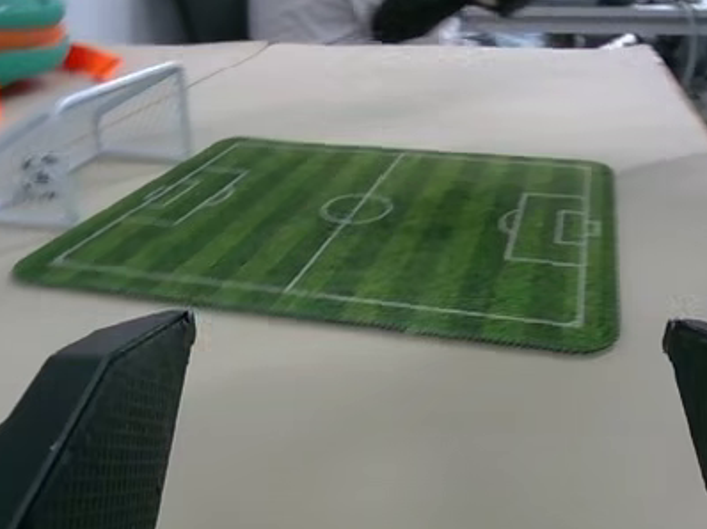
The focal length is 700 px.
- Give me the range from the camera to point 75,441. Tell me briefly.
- Close to 0.065 m.
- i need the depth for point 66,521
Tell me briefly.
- 0.063 m, roughly.
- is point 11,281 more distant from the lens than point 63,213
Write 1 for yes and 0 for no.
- 0
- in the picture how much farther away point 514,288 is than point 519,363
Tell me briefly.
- By about 0.041 m.
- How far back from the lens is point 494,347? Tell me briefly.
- About 0.228 m.
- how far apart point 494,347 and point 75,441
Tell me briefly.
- I get 0.179 m.
